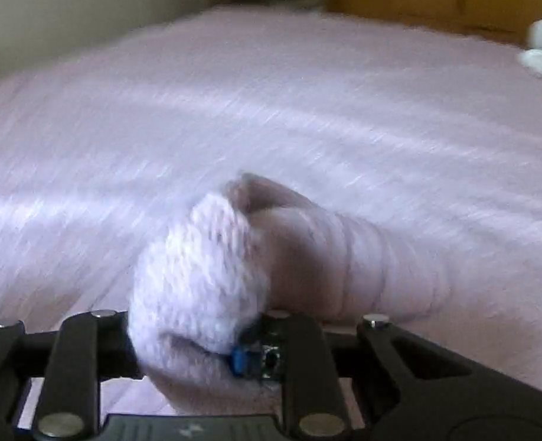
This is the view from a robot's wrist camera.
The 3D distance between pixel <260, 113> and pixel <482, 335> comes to 0.432 m.
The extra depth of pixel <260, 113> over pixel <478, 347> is 0.324 m.
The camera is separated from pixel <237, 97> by 0.669 m.
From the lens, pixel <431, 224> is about 0.412 m away.
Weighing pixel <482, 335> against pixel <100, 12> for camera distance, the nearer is pixel <482, 335>.
